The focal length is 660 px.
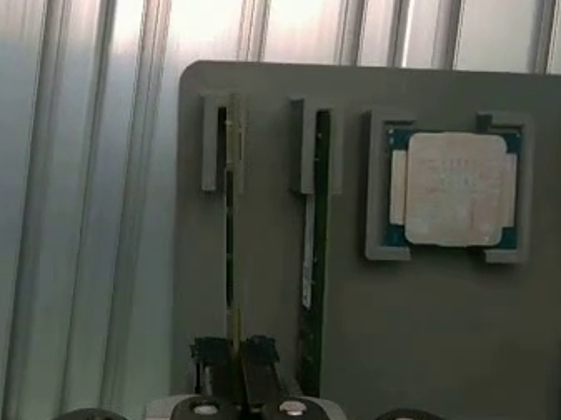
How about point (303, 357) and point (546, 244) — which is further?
point (546, 244)

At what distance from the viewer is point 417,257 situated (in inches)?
10.78

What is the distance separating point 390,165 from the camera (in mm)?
259

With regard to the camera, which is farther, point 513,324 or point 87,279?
point 513,324

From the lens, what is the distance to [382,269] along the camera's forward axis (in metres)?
0.272

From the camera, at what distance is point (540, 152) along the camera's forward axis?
279 mm

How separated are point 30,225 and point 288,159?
10.8cm

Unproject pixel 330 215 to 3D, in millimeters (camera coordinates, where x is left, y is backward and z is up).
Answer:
(-17, -240, -2)

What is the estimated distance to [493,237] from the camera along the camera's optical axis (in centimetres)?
26.5

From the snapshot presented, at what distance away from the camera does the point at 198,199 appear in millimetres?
259

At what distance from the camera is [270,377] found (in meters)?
0.133

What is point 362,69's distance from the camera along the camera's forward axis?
264 millimetres

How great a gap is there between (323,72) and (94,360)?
0.149 m

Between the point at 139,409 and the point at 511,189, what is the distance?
0.564 feet

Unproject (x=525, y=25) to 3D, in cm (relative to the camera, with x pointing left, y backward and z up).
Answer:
(-10.1, -28.1, 7.7)

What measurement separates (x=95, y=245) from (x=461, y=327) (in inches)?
5.98

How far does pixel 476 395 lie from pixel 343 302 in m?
0.068

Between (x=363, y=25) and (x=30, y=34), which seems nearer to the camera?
(x=30, y=34)

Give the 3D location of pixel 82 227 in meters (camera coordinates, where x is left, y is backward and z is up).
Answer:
(0.081, -0.261, -0.007)

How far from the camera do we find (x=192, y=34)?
260 millimetres

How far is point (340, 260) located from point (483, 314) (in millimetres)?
63
